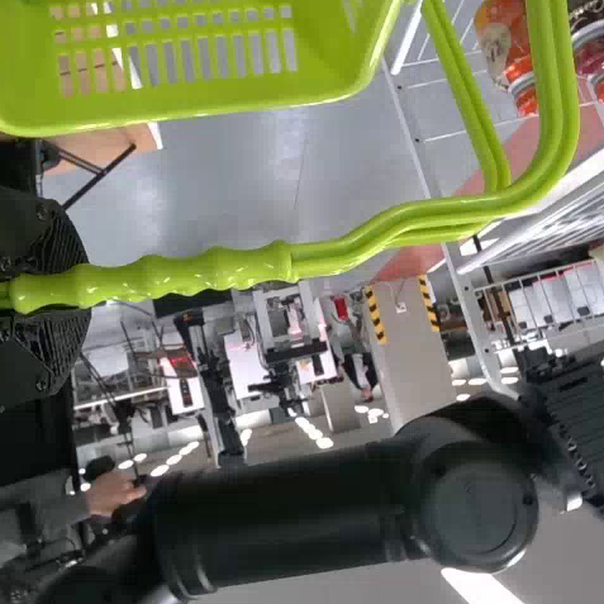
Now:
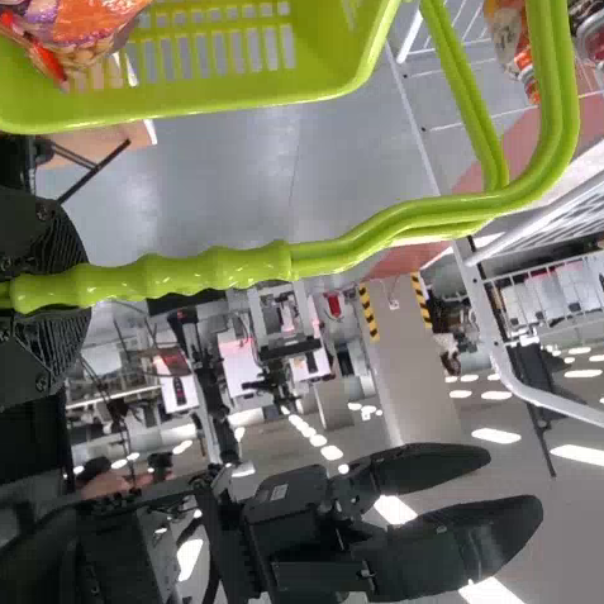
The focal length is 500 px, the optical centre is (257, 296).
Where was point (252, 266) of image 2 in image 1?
moved
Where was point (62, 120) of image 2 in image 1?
moved
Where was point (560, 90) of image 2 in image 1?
moved
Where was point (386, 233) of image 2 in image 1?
moved
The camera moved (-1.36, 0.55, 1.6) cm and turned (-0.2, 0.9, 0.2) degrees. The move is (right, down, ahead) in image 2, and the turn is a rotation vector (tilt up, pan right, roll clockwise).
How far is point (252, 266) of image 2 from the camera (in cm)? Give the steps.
Match in image 1: it moved, so can't triangulate
Estimated depth ~ 15.7 cm
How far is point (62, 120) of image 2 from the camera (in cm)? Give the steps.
Match in image 1: it moved, so can't triangulate
Estimated depth ~ 31.9 cm
